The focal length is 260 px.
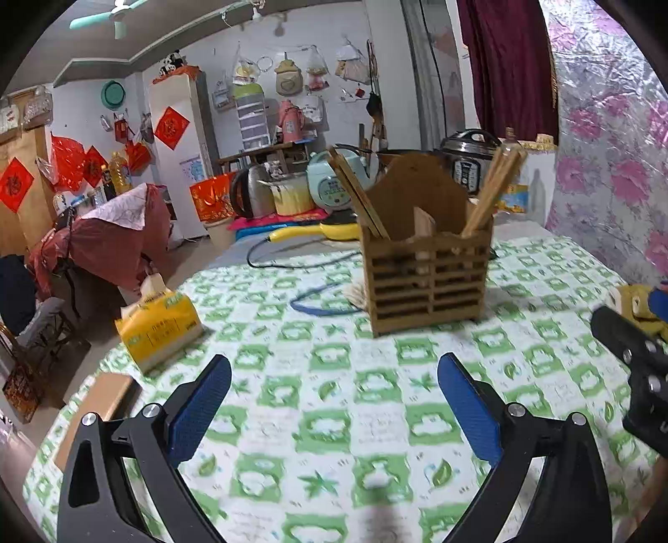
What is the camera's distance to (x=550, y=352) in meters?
0.206

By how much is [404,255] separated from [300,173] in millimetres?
742

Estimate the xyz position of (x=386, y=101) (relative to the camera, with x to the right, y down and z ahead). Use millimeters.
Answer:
(428, -1533, 1730)

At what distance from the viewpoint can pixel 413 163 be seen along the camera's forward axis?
260mm

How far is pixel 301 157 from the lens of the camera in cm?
192.2

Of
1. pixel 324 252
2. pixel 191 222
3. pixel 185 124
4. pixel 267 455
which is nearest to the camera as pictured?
pixel 267 455

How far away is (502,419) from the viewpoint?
0.062 meters

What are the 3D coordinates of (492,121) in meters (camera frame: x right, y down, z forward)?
(0.650, -0.673, 0.752)

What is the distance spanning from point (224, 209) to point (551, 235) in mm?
1971

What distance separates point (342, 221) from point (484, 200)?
45.6 centimetres

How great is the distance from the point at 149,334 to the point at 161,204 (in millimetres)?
1777

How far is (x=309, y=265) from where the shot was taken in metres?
0.505

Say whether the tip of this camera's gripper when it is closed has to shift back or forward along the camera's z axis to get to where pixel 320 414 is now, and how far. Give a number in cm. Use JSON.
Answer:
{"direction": "forward", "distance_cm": 7.6}

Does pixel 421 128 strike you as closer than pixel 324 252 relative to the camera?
No

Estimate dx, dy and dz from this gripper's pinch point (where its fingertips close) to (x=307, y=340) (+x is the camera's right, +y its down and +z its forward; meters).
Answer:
(-0.032, 0.032, 0.169)

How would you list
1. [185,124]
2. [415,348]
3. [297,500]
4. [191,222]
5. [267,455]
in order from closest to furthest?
[297,500] < [267,455] < [415,348] < [185,124] < [191,222]

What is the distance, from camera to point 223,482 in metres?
0.145

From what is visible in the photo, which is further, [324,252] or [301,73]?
[301,73]

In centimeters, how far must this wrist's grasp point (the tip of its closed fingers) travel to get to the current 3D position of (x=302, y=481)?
11.6

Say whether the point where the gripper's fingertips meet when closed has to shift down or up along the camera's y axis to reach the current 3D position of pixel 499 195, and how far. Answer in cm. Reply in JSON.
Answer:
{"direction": "up", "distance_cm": 12.5}

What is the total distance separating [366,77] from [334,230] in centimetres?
203.9

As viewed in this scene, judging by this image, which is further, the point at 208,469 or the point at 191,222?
the point at 191,222

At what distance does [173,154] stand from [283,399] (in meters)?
2.549

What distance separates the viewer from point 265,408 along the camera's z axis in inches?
8.53

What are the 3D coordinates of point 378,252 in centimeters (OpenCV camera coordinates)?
(4.2, -3.2, 24.7)

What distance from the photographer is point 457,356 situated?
243mm

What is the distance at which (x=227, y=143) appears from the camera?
2085mm
